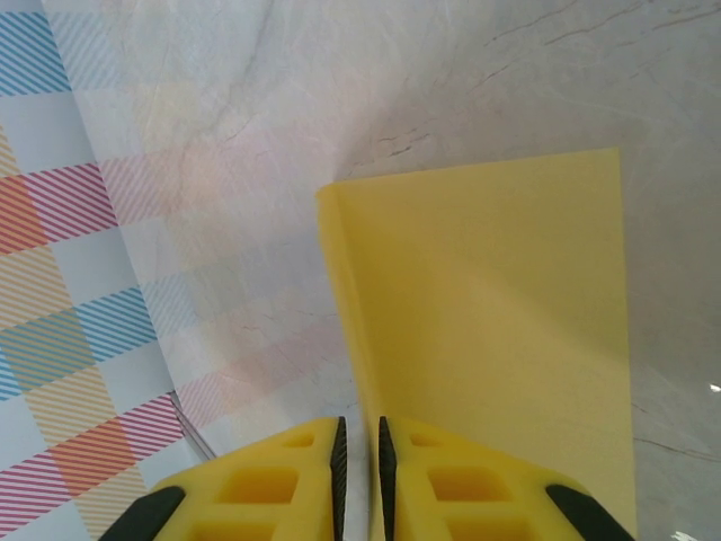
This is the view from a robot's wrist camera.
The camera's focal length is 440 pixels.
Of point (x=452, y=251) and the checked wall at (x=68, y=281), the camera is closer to point (x=452, y=251).
